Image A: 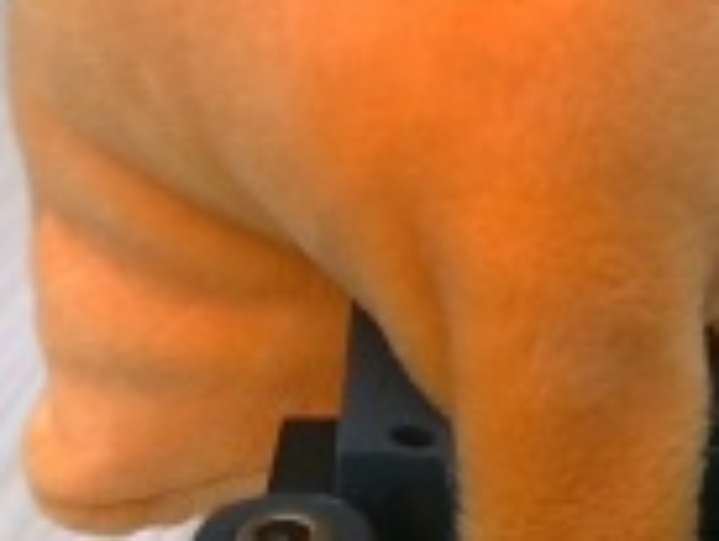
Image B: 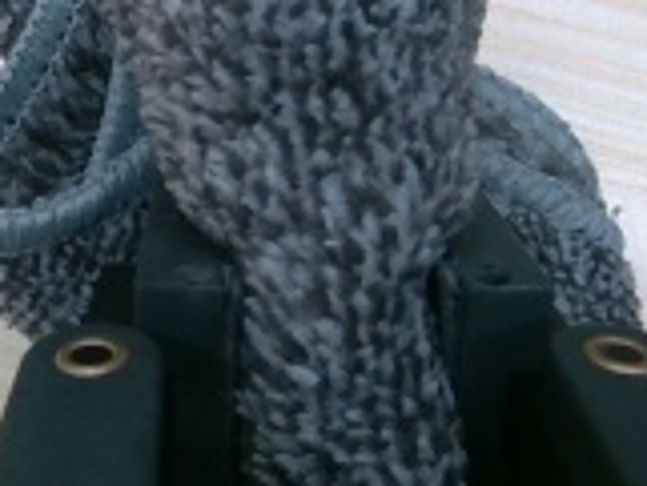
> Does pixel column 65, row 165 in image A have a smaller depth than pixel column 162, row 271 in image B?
No.
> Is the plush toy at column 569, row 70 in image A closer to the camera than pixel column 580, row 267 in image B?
Yes.
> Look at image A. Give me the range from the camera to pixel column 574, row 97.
7.0 centimetres.
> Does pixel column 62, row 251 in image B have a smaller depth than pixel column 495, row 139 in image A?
No.
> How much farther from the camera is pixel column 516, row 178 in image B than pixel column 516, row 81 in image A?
3.6 centimetres.
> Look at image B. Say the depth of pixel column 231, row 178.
7.4 centimetres.
